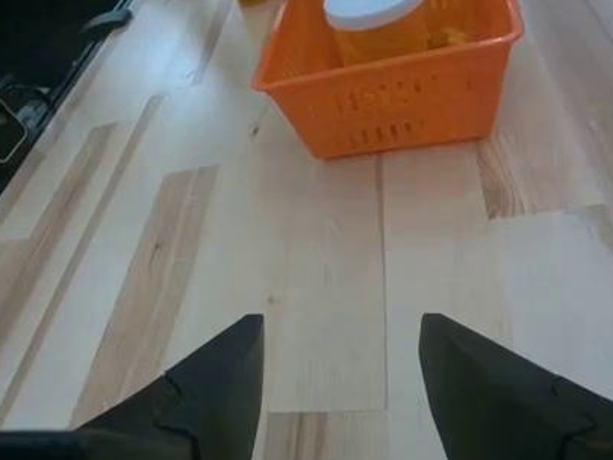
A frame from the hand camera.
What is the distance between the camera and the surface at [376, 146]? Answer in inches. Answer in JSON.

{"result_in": 9.9}

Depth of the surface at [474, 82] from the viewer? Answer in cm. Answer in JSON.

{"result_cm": 21.3}

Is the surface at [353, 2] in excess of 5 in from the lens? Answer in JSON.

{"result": true}

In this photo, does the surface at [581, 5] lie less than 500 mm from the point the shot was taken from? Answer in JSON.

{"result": true}

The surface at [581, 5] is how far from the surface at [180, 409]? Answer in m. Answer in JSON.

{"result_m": 0.327}

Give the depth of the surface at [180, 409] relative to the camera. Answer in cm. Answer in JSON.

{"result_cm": 6.2}

